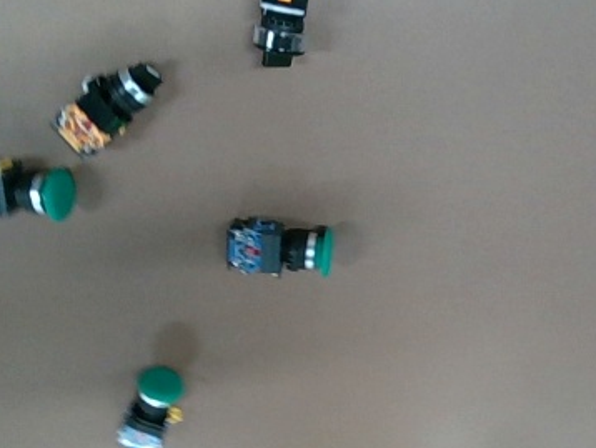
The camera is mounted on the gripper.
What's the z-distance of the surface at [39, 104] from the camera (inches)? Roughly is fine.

around 19in

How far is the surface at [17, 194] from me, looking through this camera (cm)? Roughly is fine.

around 48cm

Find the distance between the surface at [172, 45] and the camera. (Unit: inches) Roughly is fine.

around 18in

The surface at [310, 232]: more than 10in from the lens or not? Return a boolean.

true

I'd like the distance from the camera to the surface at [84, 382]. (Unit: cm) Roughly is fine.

around 58cm

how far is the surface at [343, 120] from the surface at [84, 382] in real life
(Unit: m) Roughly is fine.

around 0.33m

